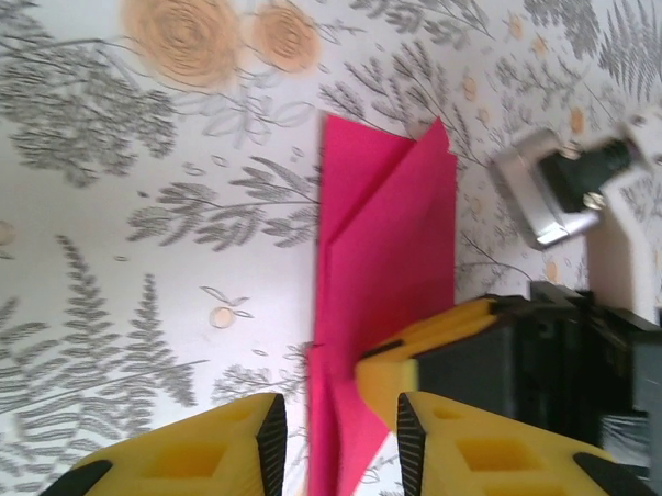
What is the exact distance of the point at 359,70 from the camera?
0.199 m

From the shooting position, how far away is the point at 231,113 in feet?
0.534

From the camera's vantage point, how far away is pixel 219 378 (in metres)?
0.158

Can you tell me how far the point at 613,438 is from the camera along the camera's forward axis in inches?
4.73

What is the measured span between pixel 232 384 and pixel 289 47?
13.7cm

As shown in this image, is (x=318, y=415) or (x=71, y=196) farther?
(x=318, y=415)

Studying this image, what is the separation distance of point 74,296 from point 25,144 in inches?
1.86

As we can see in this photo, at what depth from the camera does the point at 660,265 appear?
41.5 centimetres

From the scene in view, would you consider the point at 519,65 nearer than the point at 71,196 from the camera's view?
No

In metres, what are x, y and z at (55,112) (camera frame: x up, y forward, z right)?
(0.041, 0.130, -0.084)

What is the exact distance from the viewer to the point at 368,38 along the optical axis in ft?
0.664

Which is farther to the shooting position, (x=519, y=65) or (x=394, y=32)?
(x=519, y=65)

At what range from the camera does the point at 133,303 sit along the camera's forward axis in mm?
142

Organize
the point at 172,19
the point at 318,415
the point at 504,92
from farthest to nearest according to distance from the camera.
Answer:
the point at 504,92
the point at 318,415
the point at 172,19

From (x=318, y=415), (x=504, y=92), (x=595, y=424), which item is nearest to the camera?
(x=595, y=424)

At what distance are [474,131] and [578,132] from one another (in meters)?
0.129

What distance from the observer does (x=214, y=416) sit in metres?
0.078

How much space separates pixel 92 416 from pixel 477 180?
0.217 meters

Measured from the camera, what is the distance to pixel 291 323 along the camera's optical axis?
0.578 ft

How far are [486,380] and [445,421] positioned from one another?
0.081 meters

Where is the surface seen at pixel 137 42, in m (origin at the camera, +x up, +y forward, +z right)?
(0.069, 0.144, -0.065)

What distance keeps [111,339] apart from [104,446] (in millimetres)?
34

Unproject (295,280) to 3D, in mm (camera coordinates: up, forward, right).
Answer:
(-13, 178, -15)
